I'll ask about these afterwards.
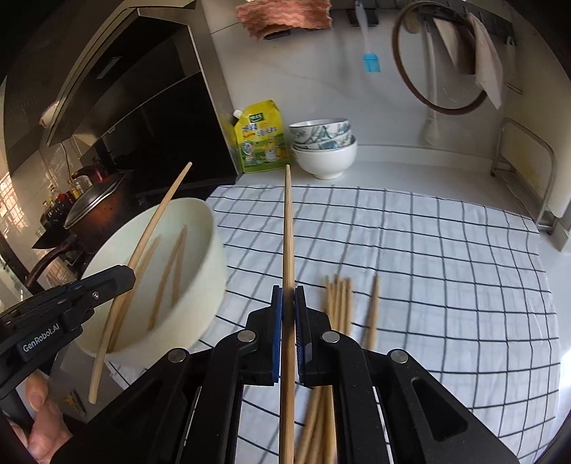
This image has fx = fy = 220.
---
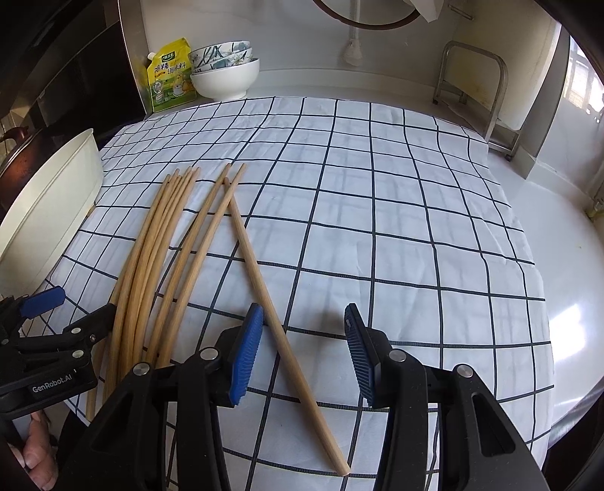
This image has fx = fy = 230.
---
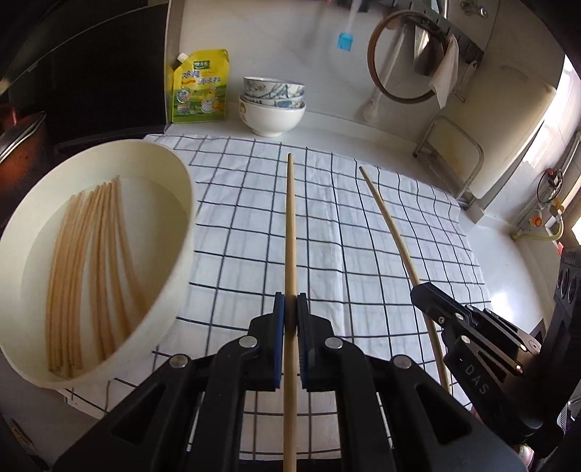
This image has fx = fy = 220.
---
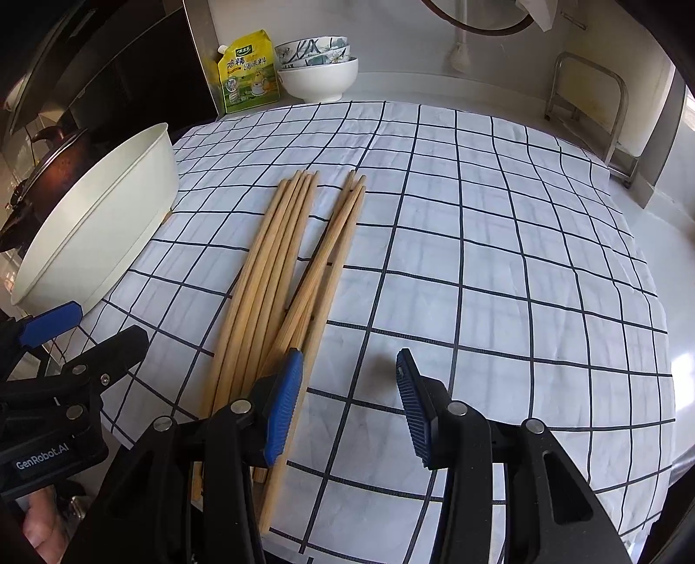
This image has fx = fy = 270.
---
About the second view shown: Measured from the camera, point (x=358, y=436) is 0.089m away.
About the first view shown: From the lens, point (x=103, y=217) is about 0.314m away.
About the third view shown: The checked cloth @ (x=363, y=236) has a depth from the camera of 0.299m.
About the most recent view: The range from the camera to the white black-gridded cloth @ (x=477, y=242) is 0.166m.
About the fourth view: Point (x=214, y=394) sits 0.119m from the camera.
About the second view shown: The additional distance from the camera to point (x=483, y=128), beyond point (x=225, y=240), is 0.094m.
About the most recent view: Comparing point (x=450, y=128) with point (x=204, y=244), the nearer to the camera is point (x=204, y=244).
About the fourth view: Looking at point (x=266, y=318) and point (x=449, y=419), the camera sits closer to point (x=449, y=419).
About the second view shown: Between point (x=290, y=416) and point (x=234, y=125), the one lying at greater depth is point (x=234, y=125).
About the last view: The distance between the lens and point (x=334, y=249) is 0.169m.
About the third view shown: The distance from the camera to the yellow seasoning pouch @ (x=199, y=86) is 0.368m.
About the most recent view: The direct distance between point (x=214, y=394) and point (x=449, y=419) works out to 0.113m.
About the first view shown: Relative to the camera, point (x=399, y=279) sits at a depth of 0.241m.
